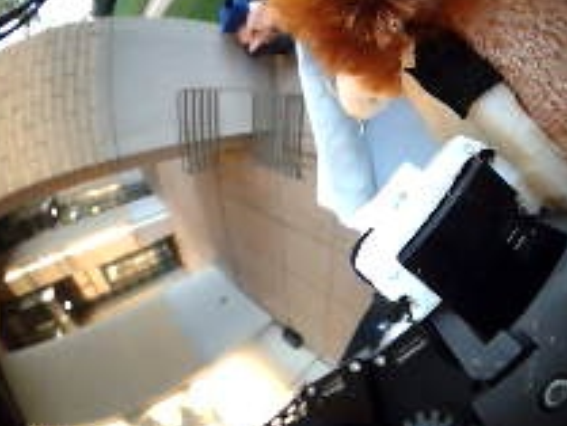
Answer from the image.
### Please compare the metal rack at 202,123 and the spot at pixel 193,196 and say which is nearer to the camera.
the metal rack at 202,123

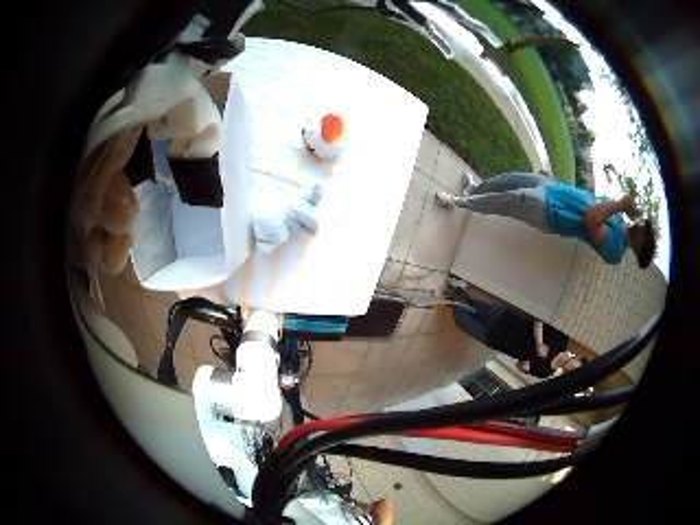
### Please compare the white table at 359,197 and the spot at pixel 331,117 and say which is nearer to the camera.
the spot at pixel 331,117

